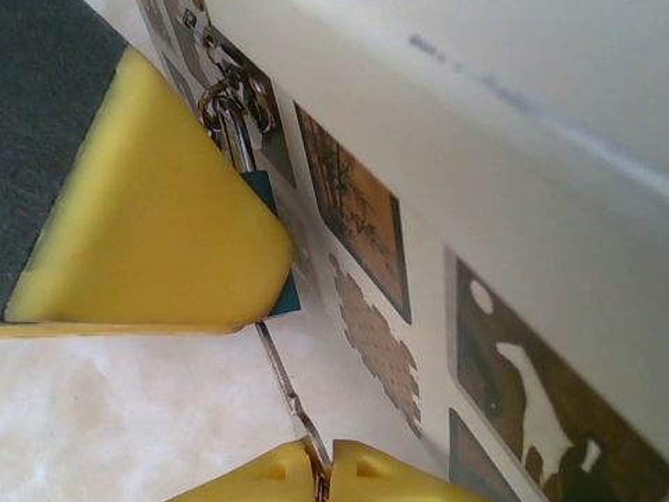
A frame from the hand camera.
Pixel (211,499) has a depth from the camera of 2.8 inches.
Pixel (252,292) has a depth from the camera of 3.3 inches.
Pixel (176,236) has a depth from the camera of 2.8 inches.
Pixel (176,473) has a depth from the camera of 6.0 inches.
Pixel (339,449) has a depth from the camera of 3.4 inches.
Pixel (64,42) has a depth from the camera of 2.5 inches.
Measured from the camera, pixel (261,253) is 3.3 inches away.
